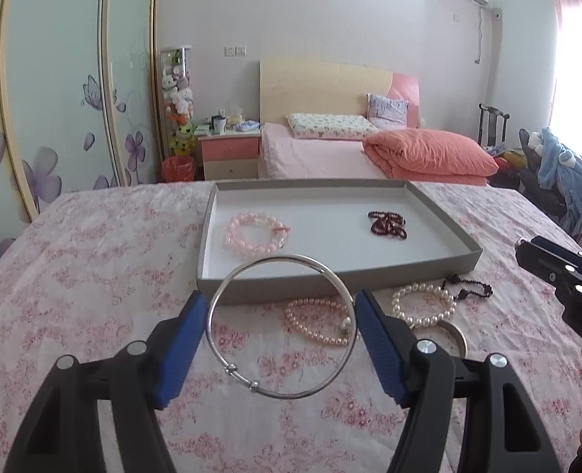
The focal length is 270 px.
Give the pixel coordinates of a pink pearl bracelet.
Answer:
(321, 322)

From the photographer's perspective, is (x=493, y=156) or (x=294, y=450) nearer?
(x=294, y=450)

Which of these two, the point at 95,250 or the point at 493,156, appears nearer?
the point at 95,250

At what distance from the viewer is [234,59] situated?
1791 millimetres

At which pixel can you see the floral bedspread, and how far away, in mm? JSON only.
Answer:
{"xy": [79, 293], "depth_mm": 224}

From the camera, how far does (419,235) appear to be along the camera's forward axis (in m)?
0.347

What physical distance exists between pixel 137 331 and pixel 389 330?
0.214m

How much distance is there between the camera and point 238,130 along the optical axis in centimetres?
188.5

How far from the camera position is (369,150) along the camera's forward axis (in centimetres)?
155.2

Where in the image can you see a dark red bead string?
[388, 225]

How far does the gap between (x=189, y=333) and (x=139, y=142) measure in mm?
1952

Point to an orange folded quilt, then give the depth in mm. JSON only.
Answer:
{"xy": [432, 158], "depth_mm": 1149}

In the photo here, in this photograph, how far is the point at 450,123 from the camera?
2362 mm

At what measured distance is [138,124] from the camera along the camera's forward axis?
5.037 feet

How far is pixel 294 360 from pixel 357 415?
0.068 m

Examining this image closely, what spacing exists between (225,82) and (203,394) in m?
2.254

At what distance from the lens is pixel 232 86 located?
191.4cm

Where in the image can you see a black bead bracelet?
(469, 286)

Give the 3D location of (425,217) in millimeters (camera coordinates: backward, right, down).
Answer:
(-382, 210, -28)

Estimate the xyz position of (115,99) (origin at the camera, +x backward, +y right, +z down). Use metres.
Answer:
(-1.156, -1.017, -0.794)

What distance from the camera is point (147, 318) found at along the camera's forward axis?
215 millimetres

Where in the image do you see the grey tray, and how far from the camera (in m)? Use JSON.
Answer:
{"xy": [427, 269], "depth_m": 0.258}

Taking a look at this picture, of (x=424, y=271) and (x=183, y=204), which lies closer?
(x=424, y=271)
